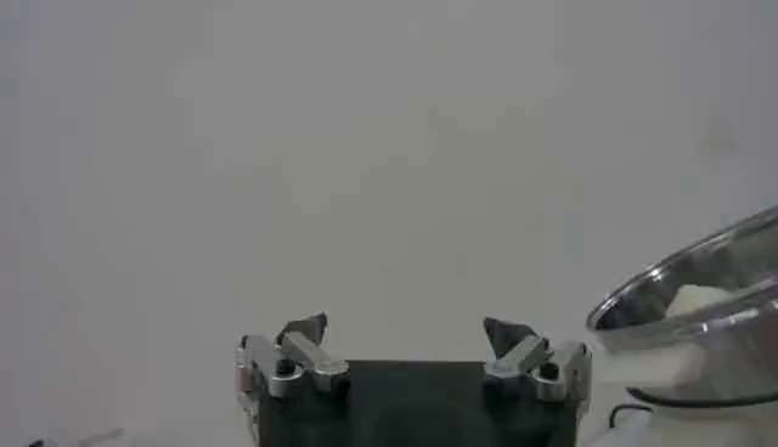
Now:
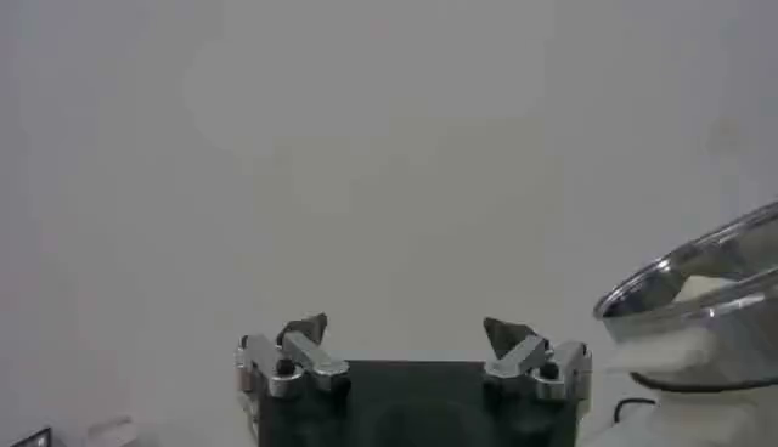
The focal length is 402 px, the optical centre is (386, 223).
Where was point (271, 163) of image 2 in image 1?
[264, 170]
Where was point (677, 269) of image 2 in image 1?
[670, 277]
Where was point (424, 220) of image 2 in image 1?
[418, 227]
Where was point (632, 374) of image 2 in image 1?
[627, 388]
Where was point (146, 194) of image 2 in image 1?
[137, 204]
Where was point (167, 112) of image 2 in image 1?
[157, 120]
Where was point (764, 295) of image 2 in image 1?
[758, 311]
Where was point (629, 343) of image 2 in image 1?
[622, 356]
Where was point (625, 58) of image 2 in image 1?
[619, 62]
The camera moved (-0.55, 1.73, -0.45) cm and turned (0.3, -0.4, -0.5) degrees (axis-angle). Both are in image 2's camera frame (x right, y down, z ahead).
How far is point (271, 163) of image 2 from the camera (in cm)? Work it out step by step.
Same point in image 1: (264, 170)
Lens distortion: small
Corrected for the turn = (264, 170) rotated by (-0.3, 0.4, 0.5) degrees = (268, 171)
Parallax in y = 171 - 163 = 8 px, too small to triangulate
Estimated depth: about 73.1 cm
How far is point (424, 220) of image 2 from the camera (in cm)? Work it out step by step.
Same point in image 1: (418, 227)
Lens distortion: small
Corrected for the turn = (418, 227) rotated by (-0.3, 0.4, 0.5) degrees = (421, 229)
Parallax in y = 229 - 220 = 9 px, too small to triangulate
Estimated depth: about 73.3 cm
